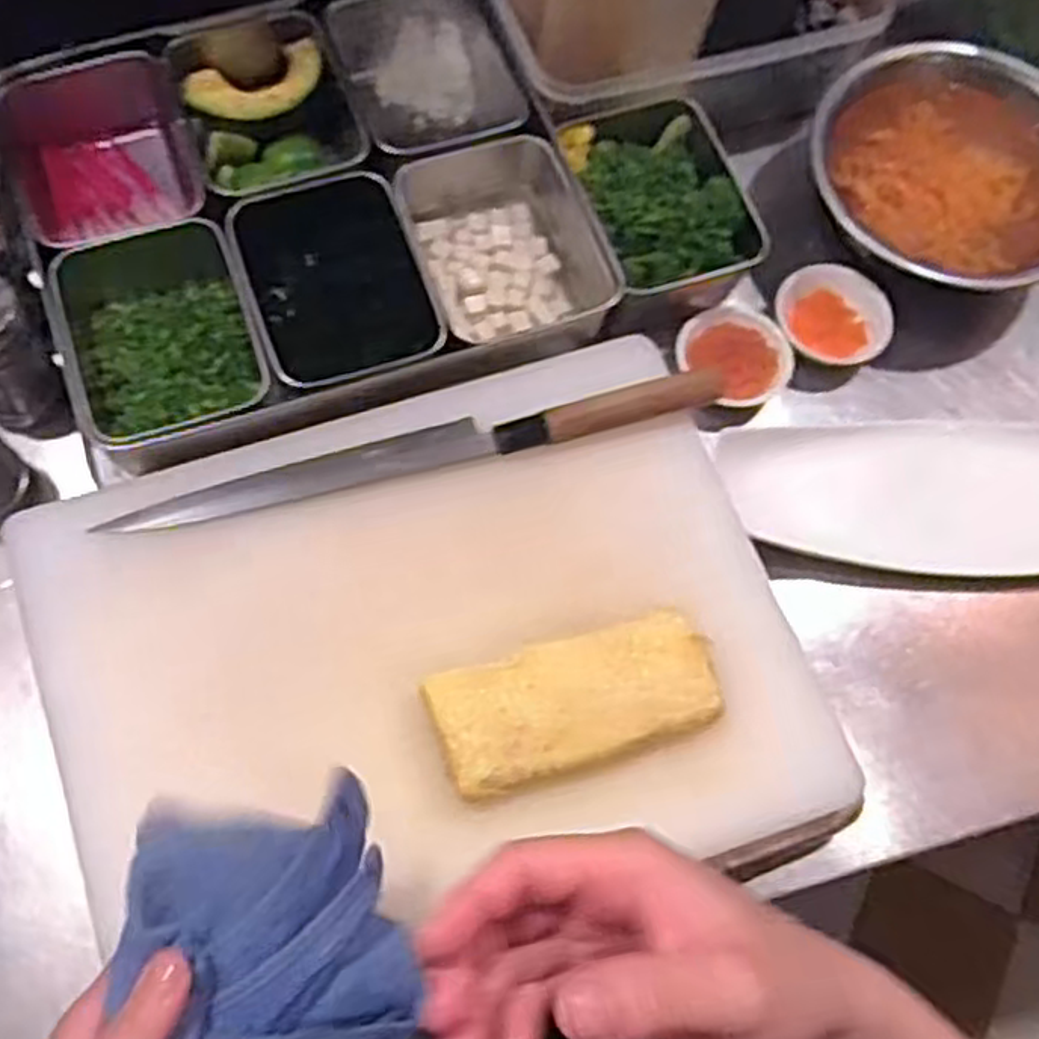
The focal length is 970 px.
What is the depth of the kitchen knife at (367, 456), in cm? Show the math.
Opposite edges: (101, 524), (721, 385)
Actual size across the line of sight ≈ 36.3 cm
Apparent size = √((721 − 101)² + (524 − 385)²) = 635 px
Distance = focal length × actual size ÷ apparent size = 970 × 36.3 ÷ 635 = 55.5 cm
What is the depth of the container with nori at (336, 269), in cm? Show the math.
Opposite edges: (300, 187), (368, 376)
Actual size across the line of sight ≈ 12.7 cm
Apparent size = √((368 − 300)² + (376 − 187)²) = 201 px
Distance = focal length × actual size ÷ apparent size = 970 × 12.7 ÷ 201 = 61.3 cm
